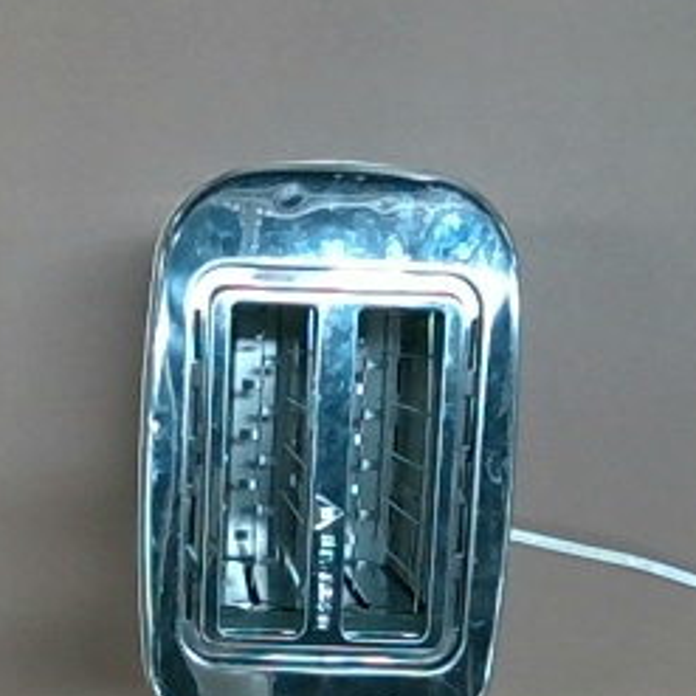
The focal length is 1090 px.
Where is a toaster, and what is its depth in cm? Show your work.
Position in the image: (336, 494)
Endpoints: (141, 456), (513, 467)
Apparent size = sqrt((513 - 141)**2 + (467 - 456)**2) = 372 px
Actual size ~ 15.7 cm
Distance from the camera = focal length * actual size / apparent size = 1090 * 15.7 / 372 = 46.0 cm
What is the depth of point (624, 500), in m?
0.635
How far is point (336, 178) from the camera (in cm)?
44.2
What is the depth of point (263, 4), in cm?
60.2
